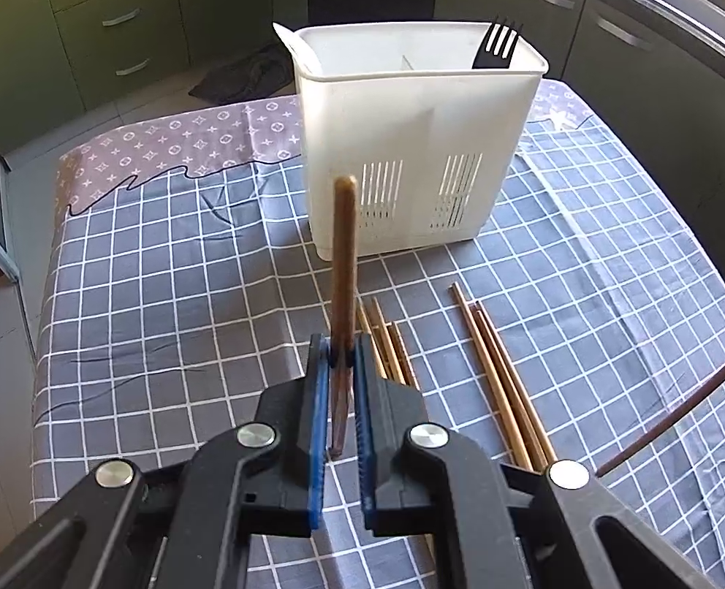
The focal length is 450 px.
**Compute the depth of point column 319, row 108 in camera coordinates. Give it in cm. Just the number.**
21.3

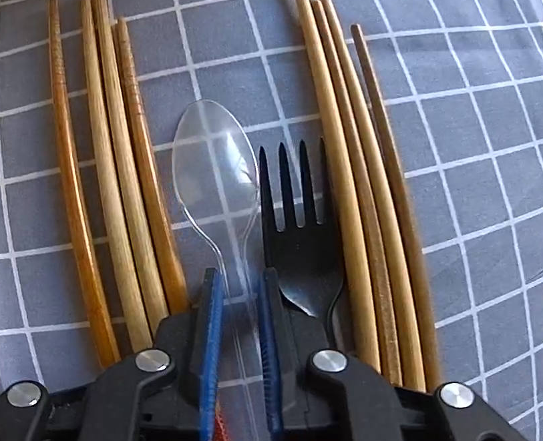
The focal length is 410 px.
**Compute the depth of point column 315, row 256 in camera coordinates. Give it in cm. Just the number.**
13.4

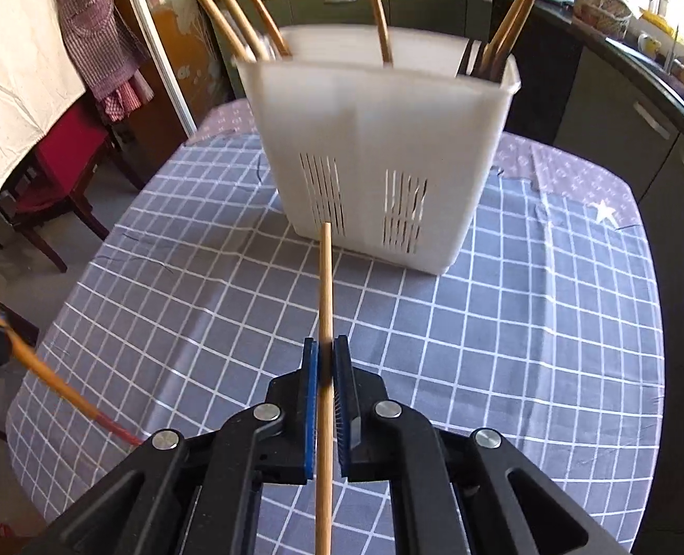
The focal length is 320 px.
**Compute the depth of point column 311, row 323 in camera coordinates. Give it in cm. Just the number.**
23.0

